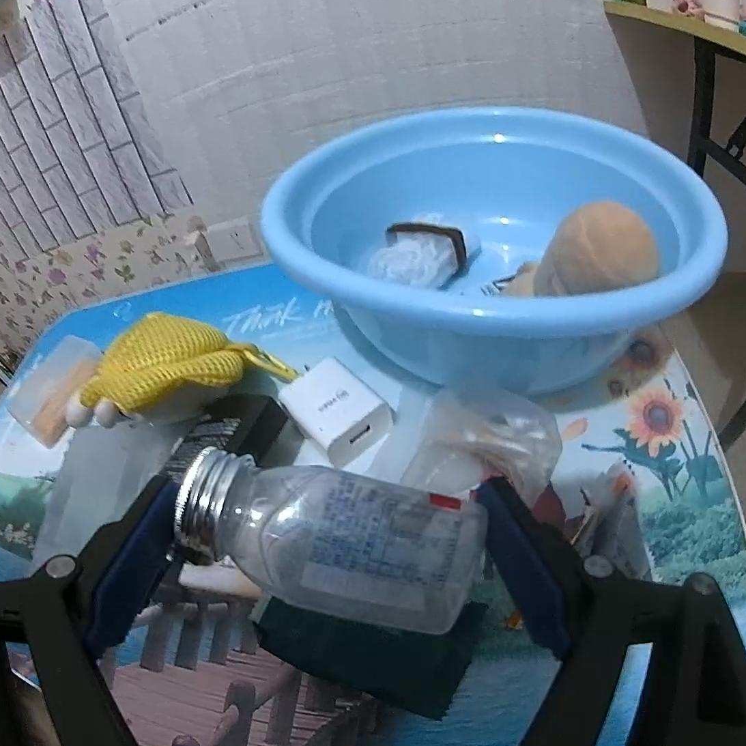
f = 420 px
range to the tan plush toy seen at 605,247	117 millimeters
the white charger seen at 327,400 span across	50 millimeters
depth reading for the blue plastic basin seen at 502,173	278 millimeters
viewer distance to the white charger seen at 327,400	202 millimeters
